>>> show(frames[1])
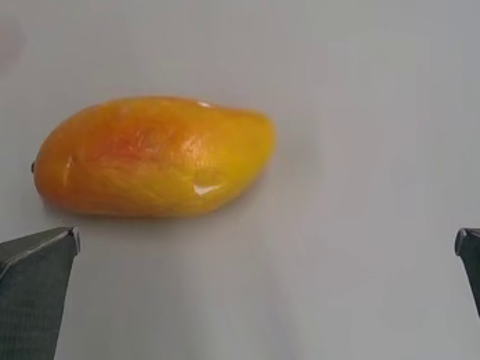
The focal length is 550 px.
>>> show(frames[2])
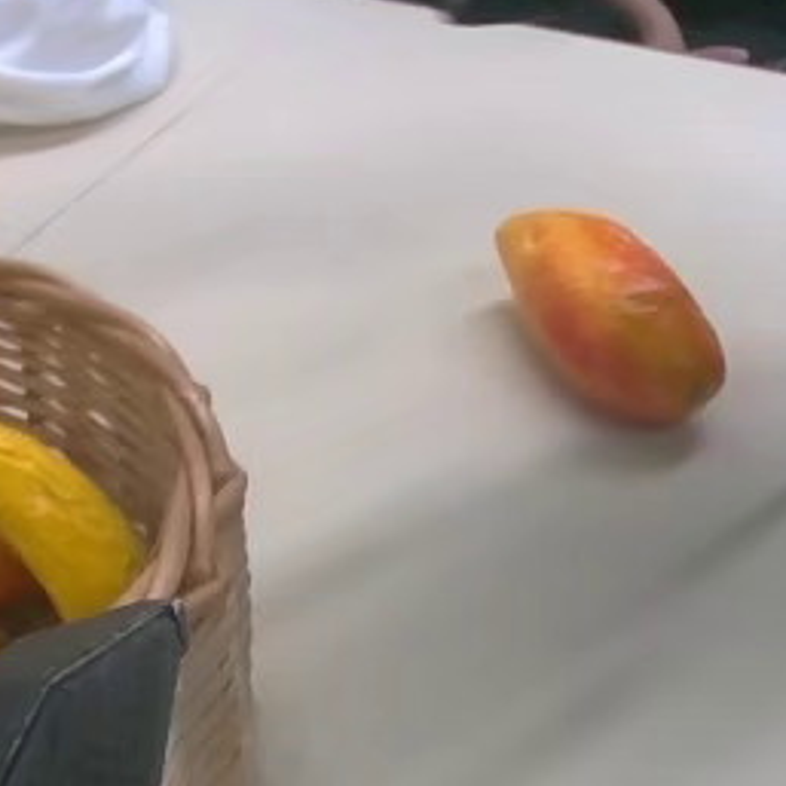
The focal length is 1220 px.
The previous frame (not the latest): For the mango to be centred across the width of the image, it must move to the right.
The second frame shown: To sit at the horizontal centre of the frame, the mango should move left.
